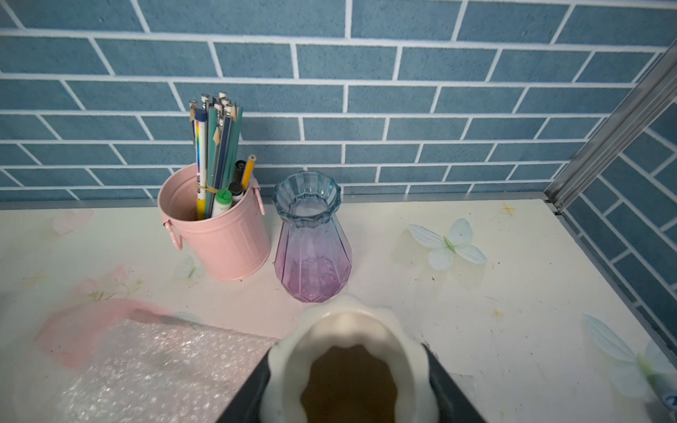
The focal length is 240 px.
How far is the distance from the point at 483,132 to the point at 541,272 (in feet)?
0.713

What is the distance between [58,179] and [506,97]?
712 millimetres

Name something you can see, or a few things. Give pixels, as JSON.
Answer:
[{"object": "blue-purple glass vase", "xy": [311, 249]}, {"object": "white ribbed vase", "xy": [347, 318]}]

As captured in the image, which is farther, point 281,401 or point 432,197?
point 432,197

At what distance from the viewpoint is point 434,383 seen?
0.236ft

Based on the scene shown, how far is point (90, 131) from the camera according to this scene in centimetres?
33.9

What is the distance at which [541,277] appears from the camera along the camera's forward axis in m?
0.351

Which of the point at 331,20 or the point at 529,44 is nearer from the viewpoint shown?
the point at 331,20

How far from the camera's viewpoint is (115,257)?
1.111 ft

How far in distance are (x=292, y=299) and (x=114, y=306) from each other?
0.722ft

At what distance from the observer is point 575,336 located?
29.9cm

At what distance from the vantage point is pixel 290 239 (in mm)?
234

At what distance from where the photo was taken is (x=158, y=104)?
316mm

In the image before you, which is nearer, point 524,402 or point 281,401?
point 281,401

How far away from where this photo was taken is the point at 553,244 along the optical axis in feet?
1.277

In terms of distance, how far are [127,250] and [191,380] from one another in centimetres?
21.6

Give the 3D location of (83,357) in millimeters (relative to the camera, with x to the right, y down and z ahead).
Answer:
(-283, 141, 260)

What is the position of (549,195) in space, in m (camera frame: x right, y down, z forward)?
(0.429, -0.046, 0.488)
